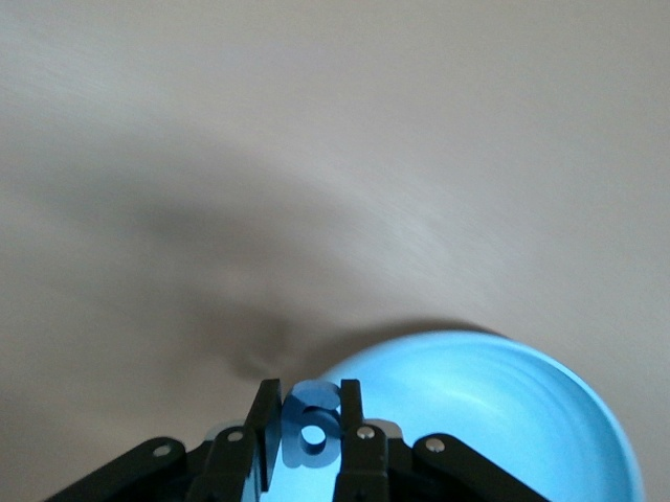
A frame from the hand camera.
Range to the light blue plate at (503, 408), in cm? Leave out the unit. 21.9
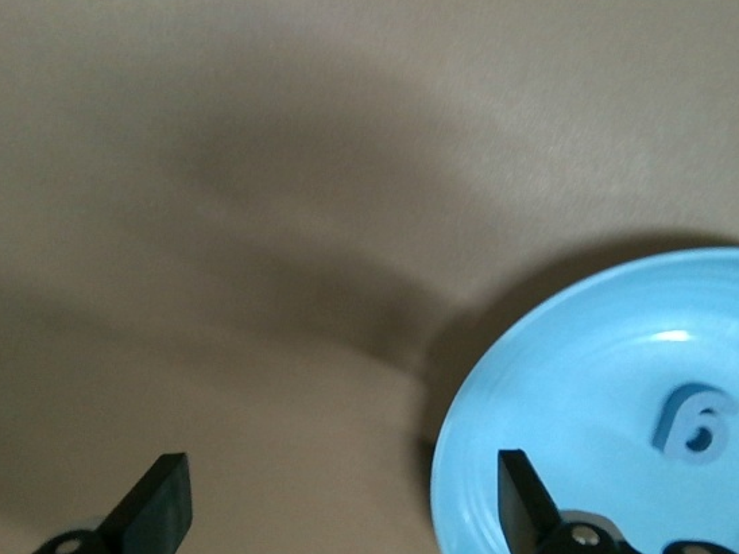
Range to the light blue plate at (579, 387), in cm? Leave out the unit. 21.1
